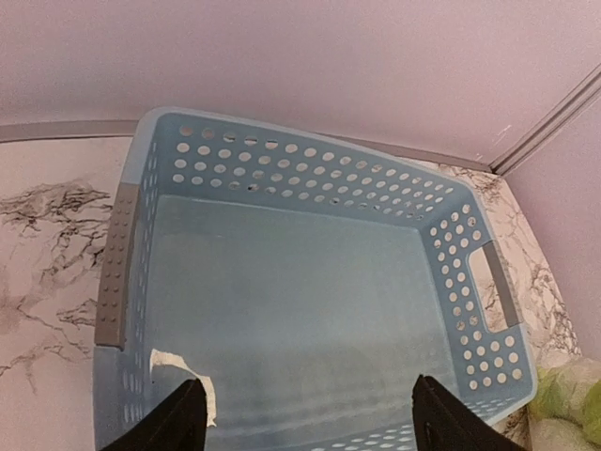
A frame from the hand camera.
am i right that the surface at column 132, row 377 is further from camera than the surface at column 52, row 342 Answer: No.
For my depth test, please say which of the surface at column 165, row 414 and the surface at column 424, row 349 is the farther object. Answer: surface at column 424, row 349
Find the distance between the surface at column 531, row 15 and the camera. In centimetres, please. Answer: 26.4
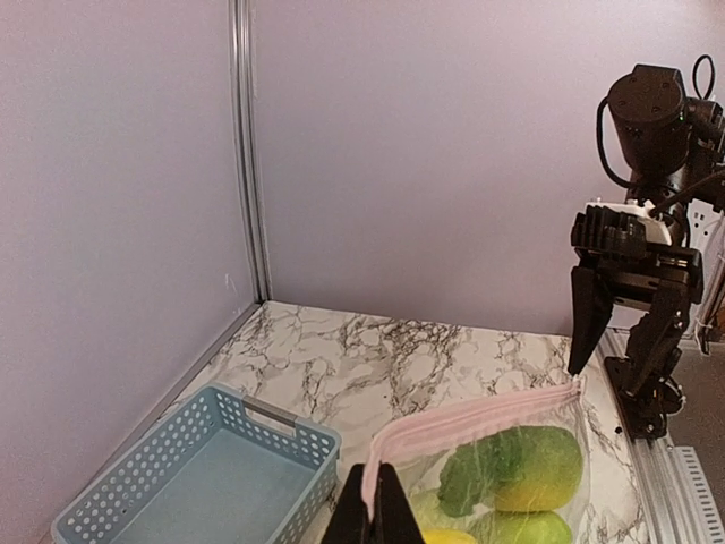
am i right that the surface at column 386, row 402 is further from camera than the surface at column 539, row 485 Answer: Yes.
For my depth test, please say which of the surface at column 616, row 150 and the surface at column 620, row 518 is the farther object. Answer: surface at column 616, row 150
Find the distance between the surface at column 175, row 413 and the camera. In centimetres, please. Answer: 41.9
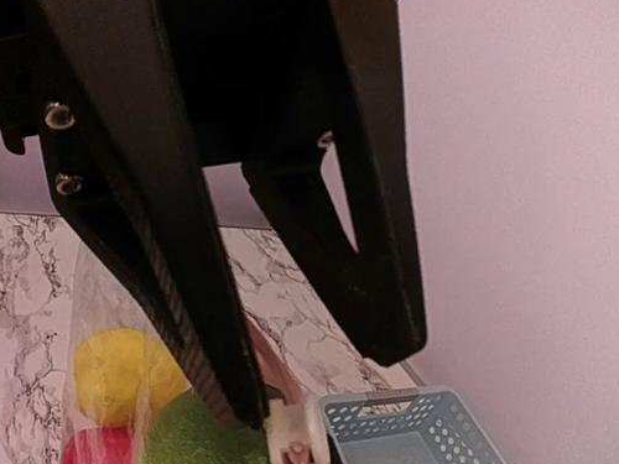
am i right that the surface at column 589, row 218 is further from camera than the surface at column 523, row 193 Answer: No.
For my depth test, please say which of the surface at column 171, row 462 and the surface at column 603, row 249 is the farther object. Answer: surface at column 603, row 249
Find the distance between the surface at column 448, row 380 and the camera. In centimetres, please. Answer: 60.9
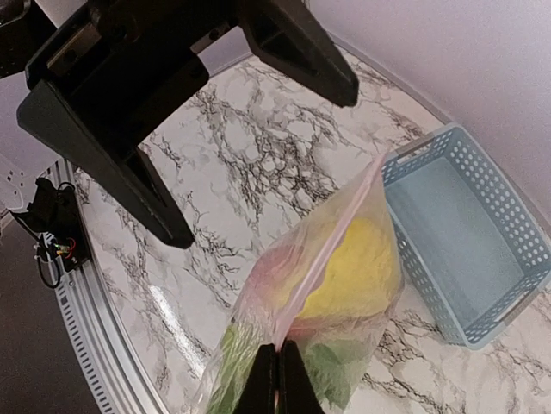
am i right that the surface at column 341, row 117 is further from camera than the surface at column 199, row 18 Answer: Yes.
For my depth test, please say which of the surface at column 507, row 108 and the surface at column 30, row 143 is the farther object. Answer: surface at column 30, row 143
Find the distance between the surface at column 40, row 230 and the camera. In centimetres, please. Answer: 44.3
